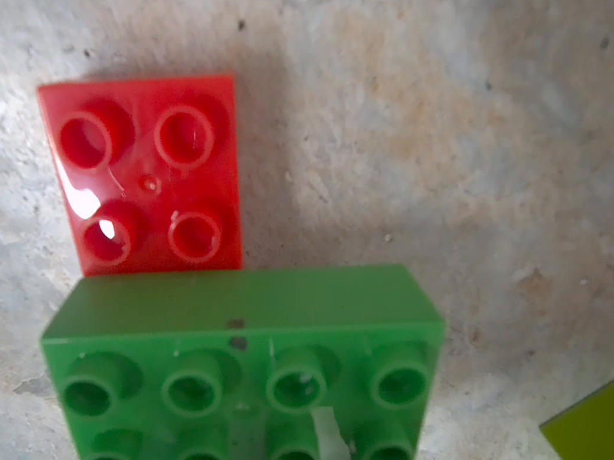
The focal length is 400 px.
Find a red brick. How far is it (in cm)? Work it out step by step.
Location: (144, 174)
Endpoints: (59, 181), (237, 171)
Apparent span = √((237 − 59)² + (181 − 171)²) = 178 px
Real span ≈ 3.2 cm
Depth = focal length × real span ÷ apparent span = 400 × 3.2 ÷ 178 = 7.2 cm
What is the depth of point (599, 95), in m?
0.08
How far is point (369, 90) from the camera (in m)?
0.08
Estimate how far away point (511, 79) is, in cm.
8.3
